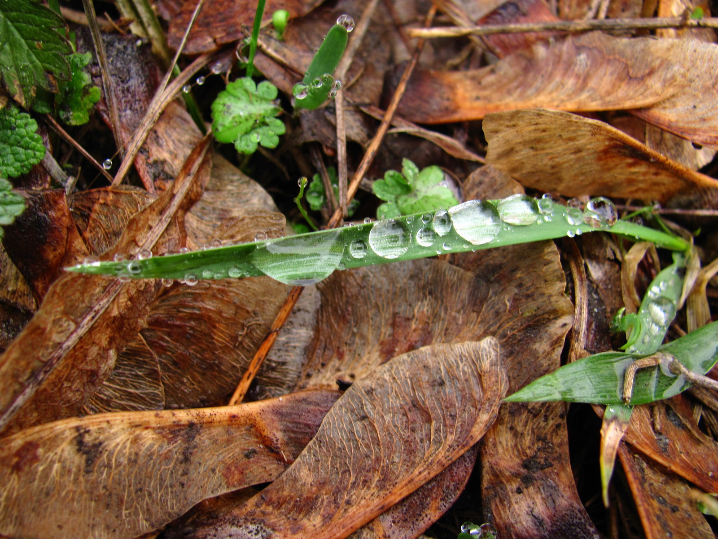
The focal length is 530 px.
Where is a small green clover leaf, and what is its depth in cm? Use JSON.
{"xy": [412, 191], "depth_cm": 6.3}
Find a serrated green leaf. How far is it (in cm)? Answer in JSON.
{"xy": [247, 116], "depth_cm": 6.1}
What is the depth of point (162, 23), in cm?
6.8
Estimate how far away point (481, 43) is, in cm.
7.5
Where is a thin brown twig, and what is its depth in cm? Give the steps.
Position in the image: (332, 224)
Edge pixels: (237, 402), (435, 9)
Apparent span = sqrt((435 - 237)**2 + (402 - 9)**2) = 440 px
Real span ~ 4.6 cm
Depth = focal length * real span / apparent span = 530 * 4.6 / 440 = 5.5 cm
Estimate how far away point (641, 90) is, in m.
0.06
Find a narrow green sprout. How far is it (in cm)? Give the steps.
Position in the image: (387, 242)
Edge pixels: (68, 268), (680, 238)
Apparent span = sqrt((680 - 68)**2 + (268 - 238)**2) = 613 px
Real span ~ 5.9 cm
Depth = focal length * real span / apparent span = 530 * 5.9 / 613 = 5.1 cm
